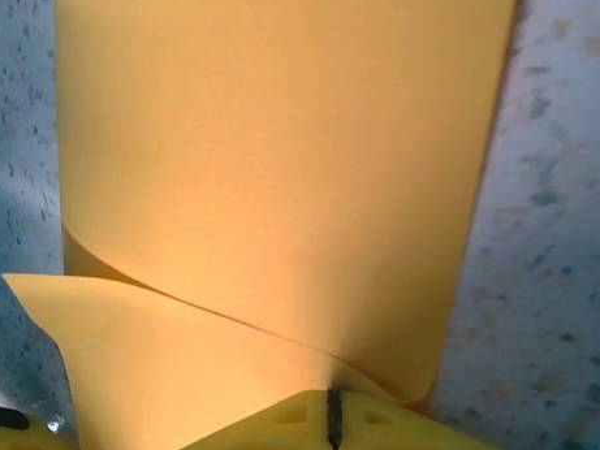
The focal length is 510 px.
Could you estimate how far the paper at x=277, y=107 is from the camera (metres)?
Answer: 0.085 metres.
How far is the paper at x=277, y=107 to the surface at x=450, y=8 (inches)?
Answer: 1.2 inches.
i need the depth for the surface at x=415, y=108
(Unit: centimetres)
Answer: 7.2 centimetres.
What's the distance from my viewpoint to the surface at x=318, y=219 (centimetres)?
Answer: 8.5 centimetres.
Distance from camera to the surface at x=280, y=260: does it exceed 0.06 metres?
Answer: Yes.
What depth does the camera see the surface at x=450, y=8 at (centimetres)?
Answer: 6.6 centimetres.
